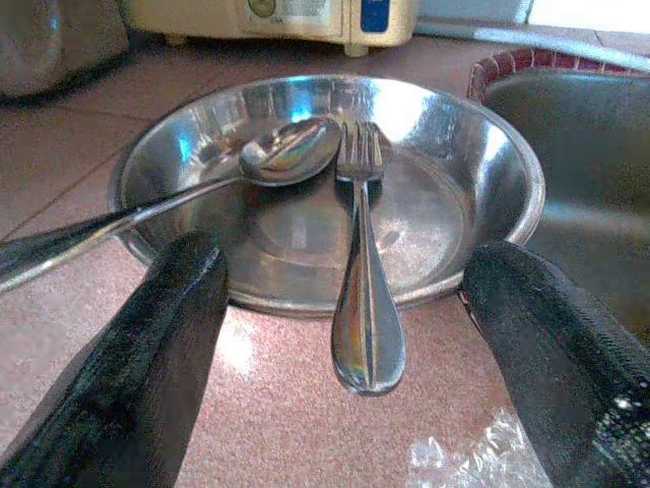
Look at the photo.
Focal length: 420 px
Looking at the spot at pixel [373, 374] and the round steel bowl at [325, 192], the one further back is the round steel bowl at [325, 192].
